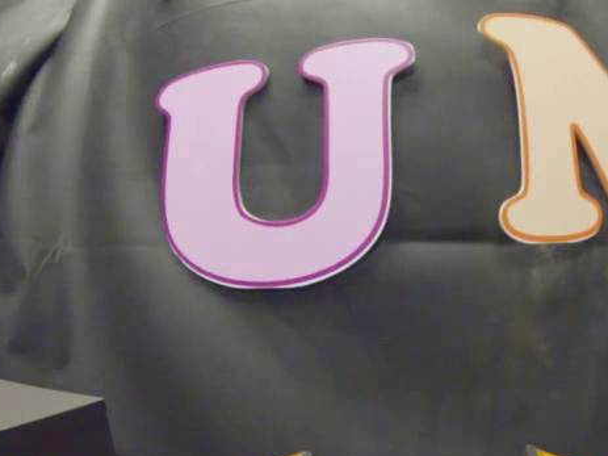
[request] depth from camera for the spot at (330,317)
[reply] 393 millimetres
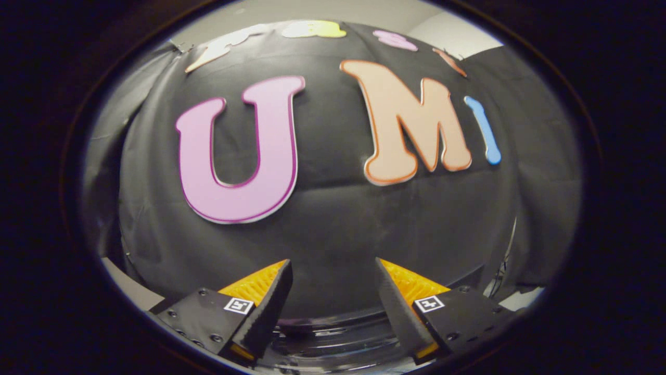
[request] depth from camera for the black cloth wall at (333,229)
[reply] 269 millimetres
